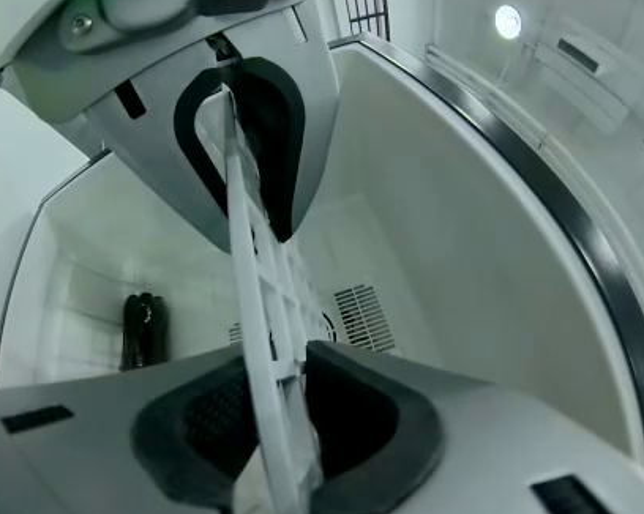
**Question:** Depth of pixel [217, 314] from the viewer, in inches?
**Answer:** roughly 12.3 inches

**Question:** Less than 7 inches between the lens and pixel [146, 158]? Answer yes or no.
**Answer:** yes

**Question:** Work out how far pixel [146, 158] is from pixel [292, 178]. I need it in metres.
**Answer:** roughly 0.064 metres

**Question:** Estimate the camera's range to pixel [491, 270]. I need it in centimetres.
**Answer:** roughly 12.0 centimetres

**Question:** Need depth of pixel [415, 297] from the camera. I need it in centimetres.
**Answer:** roughly 27.0 centimetres

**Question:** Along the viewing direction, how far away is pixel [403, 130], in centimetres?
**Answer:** roughly 15.6 centimetres

